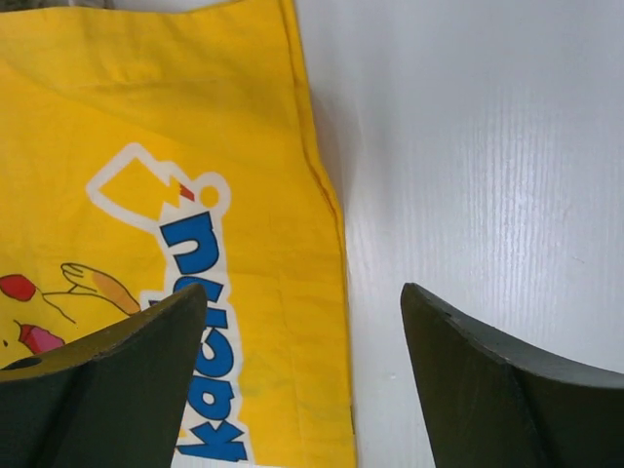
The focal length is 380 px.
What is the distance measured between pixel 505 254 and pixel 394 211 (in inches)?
2.92

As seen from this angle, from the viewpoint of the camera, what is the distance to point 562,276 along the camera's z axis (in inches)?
9.19

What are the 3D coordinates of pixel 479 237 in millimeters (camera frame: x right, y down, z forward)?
(105, 0, 238)

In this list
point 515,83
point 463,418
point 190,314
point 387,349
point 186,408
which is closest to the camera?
point 463,418

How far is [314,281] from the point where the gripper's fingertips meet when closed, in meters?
0.123

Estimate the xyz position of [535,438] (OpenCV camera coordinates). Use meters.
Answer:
(0.037, 0.033, 0.062)

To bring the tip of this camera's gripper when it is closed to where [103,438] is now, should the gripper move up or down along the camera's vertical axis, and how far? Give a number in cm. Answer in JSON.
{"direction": "down", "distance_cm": 1.9}

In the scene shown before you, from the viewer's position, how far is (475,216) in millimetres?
235

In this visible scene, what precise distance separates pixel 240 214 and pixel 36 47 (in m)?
0.172

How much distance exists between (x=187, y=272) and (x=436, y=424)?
9.08 inches

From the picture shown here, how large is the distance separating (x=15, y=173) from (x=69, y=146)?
0.063 metres

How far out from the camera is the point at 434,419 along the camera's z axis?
4.29 inches

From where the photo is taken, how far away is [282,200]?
261 mm

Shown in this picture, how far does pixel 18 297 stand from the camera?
13.70 inches

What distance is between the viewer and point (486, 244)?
239mm

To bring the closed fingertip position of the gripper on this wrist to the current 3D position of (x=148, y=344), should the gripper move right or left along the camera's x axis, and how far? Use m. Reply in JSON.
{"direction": "left", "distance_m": 0.036}

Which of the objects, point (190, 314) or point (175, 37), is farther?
point (175, 37)

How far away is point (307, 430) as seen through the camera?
12.32 inches

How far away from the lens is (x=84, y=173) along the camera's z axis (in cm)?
29.1

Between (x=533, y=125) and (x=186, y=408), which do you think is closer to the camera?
(x=533, y=125)

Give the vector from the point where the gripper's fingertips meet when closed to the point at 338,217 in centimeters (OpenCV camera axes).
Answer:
(2.2, -3.3, 10.7)

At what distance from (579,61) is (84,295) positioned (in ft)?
1.279

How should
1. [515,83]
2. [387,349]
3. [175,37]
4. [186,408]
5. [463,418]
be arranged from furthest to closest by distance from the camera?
1. [186,408]
2. [387,349]
3. [175,37]
4. [515,83]
5. [463,418]

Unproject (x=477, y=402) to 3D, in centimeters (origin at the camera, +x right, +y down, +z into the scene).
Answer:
(3.6, 3.5, 8.1)

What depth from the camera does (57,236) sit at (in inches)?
12.46

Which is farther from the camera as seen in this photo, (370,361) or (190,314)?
(370,361)

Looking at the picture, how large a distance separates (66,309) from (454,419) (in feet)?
1.156
